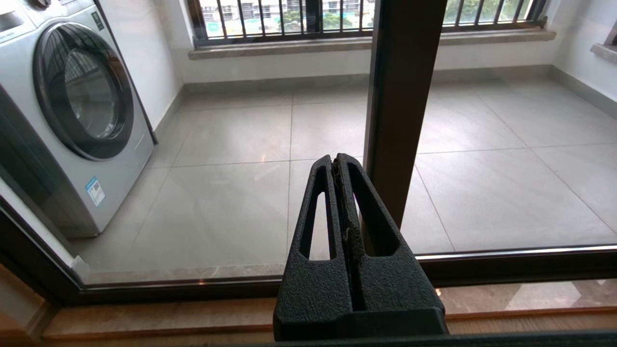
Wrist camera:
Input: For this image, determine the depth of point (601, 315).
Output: ~73.3 centimetres.
